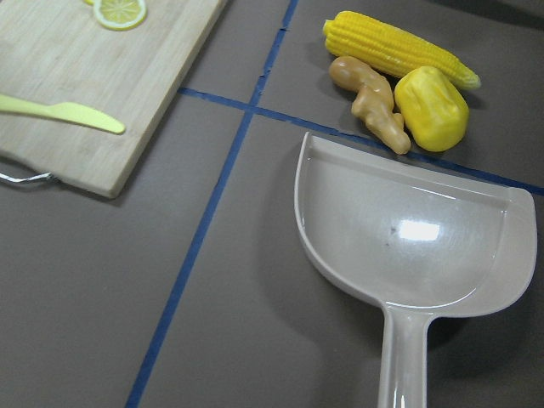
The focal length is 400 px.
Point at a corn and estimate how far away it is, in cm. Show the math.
Location: (393, 51)
Edge pixels: (323, 25), (480, 81)
Apparent span = √((480 - 323)² + (81 - 25)²) = 167 px
True span ≈ 18.7 cm
Distance = focal length × true span / apparent span = 400 × 18.7 / 167 = 44.8 cm
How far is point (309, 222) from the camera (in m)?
0.389
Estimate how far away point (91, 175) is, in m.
0.385
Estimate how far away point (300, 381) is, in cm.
33.2
